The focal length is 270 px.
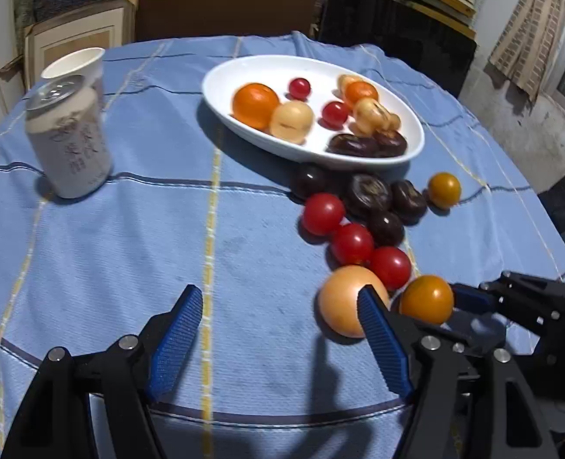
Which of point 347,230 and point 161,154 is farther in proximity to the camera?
point 161,154

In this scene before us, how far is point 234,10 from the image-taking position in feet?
2.90

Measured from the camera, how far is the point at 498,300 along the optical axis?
133mm

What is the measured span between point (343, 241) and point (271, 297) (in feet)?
0.19

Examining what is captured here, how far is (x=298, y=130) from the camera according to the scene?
214mm

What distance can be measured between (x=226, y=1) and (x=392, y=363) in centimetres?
132.8

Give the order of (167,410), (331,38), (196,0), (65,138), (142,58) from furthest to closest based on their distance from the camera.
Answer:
1. (331,38)
2. (196,0)
3. (142,58)
4. (65,138)
5. (167,410)

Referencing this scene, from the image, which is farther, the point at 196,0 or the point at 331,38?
the point at 331,38

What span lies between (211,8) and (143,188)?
1168mm

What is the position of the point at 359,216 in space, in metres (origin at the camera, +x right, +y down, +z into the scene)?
(0.061, -0.010, 0.204)

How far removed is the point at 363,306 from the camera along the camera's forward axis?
0.11m

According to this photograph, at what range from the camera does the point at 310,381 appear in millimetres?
135

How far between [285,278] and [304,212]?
0.05m

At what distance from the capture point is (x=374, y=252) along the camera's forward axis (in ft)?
0.57

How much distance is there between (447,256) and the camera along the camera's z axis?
20.8cm

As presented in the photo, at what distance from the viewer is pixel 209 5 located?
0.84 metres

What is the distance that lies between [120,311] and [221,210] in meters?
0.10

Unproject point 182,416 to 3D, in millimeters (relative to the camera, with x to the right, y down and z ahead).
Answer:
(-53, 100, 110)

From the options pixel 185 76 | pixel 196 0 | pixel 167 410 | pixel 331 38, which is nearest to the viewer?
pixel 167 410

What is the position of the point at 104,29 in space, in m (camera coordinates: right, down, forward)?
(-0.787, -0.878, 0.728)

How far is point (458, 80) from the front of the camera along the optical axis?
1195 mm

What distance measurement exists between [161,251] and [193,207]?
43 mm
